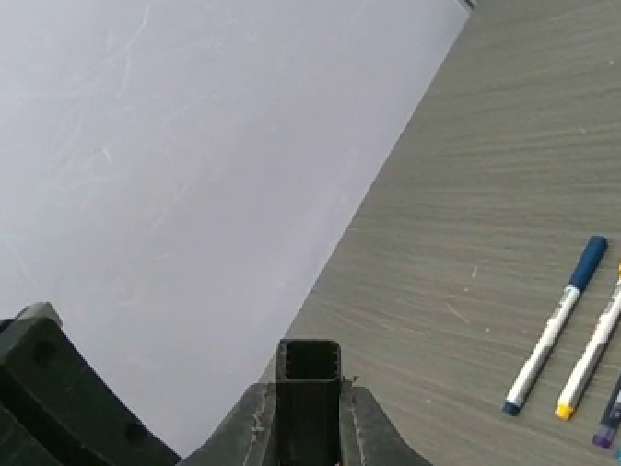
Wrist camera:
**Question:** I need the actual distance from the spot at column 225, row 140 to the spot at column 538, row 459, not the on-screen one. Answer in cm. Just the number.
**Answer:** 50.0

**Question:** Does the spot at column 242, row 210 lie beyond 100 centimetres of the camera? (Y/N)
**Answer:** N

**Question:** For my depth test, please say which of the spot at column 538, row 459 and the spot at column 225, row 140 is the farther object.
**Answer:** spot at column 225, row 140

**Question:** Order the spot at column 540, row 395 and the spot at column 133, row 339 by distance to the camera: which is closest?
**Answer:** spot at column 540, row 395

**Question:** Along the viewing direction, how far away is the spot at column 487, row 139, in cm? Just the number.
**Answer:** 71.7

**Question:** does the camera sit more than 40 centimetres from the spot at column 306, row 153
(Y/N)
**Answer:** Y

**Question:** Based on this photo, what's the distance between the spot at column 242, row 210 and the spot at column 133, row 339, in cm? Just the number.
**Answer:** 18.8

